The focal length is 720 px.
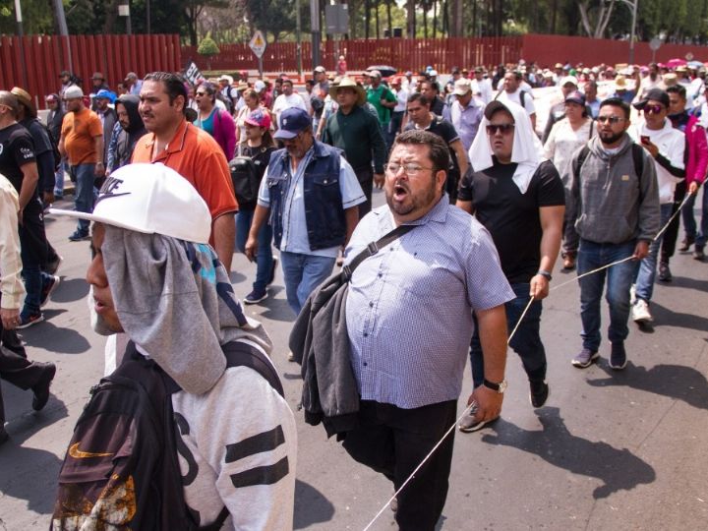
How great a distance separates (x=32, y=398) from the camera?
520 centimetres

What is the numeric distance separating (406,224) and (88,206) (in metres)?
7.53

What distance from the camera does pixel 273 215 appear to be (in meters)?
5.22

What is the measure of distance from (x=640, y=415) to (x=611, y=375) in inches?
25.4

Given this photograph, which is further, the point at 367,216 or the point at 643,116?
the point at 643,116

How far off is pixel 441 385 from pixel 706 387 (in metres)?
3.34

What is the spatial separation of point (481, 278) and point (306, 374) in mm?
886

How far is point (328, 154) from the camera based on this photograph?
5.01 meters

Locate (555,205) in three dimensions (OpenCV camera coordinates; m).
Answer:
(1.18, -0.35, 4.25)

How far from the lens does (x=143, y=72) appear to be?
2044cm

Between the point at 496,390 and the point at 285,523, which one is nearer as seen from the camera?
the point at 285,523

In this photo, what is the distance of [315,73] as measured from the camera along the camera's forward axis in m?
19.6

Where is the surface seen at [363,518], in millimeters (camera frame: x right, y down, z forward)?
(49, 1327, 3796)

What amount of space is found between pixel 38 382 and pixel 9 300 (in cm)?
78

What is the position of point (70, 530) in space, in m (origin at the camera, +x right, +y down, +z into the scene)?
(-0.65, 0.60, 1.64)

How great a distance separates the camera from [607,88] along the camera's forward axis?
15.3 metres

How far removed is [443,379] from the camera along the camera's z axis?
9.86 feet

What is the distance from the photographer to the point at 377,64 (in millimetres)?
37580

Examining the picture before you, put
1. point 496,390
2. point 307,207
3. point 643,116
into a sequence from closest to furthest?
point 496,390 < point 307,207 < point 643,116

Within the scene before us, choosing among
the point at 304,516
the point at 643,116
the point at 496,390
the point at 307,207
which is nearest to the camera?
the point at 496,390

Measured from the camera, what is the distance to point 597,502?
3.98 meters

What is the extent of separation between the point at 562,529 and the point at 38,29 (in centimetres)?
3859

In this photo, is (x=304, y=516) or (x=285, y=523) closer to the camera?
(x=285, y=523)
